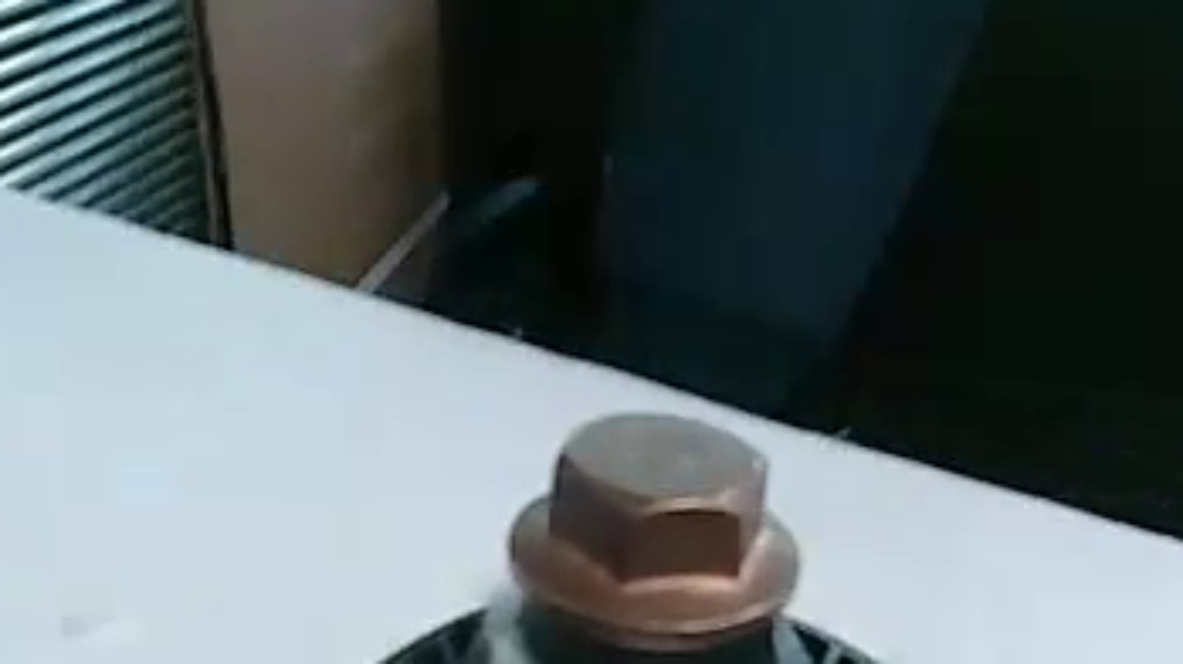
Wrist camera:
Input: Can you estimate how wide the copper bolt seen at x=652, y=543 actually is?
Output: 20 mm.
